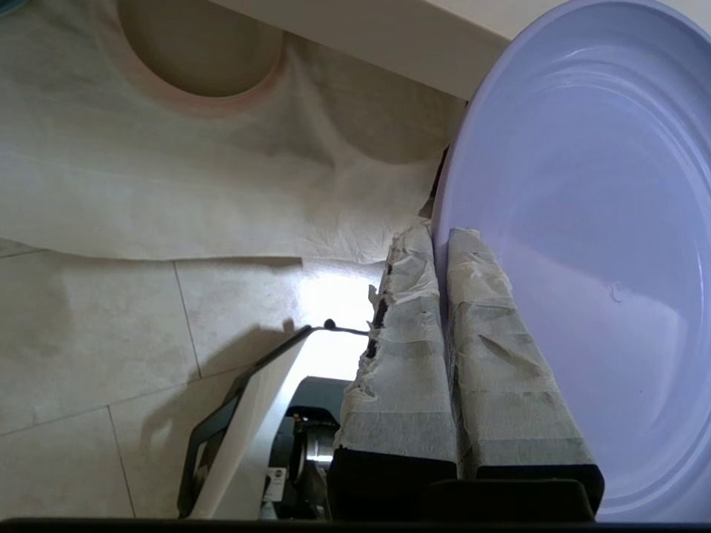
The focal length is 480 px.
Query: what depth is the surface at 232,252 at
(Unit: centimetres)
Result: 78.5 centimetres or so.
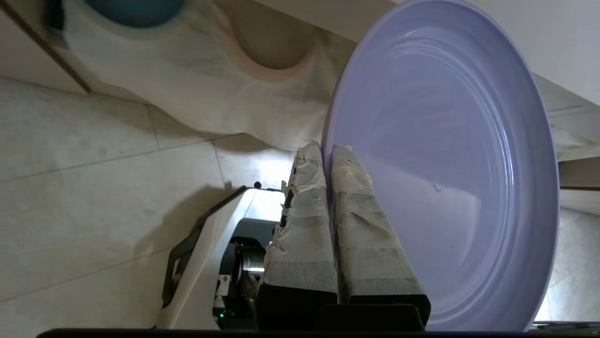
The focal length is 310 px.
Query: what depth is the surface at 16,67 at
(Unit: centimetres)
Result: 65.1 centimetres or so.
